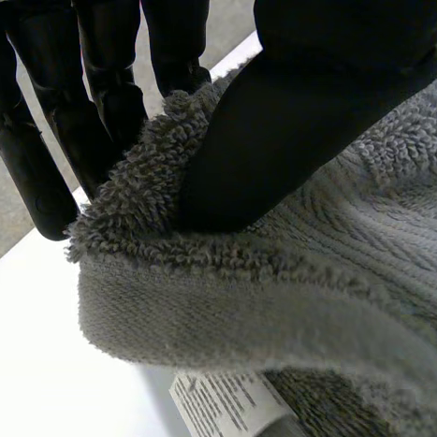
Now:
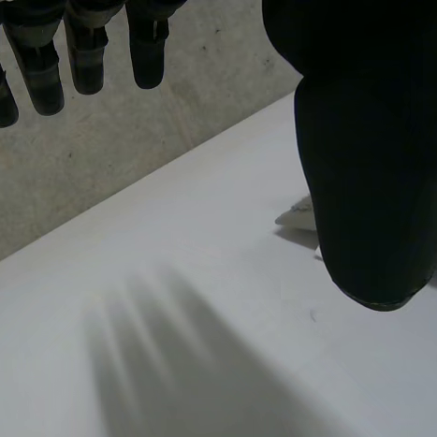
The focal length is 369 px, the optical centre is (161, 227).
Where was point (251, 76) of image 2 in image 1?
out of view
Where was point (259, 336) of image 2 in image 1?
out of view
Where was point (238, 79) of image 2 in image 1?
out of view
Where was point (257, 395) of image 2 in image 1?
out of view
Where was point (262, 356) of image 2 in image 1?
out of view
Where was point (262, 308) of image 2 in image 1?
out of view
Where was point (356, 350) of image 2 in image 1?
out of view
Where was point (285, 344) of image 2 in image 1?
out of view
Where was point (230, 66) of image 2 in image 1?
out of view
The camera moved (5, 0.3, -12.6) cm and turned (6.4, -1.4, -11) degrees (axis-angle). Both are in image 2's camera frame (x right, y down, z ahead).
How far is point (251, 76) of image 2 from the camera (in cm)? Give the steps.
In image 1: out of view, so can't triangulate
Depth ~ 71.3 cm
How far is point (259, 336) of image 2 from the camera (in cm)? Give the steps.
In image 1: out of view, so can't triangulate
Depth ~ 22.0 cm
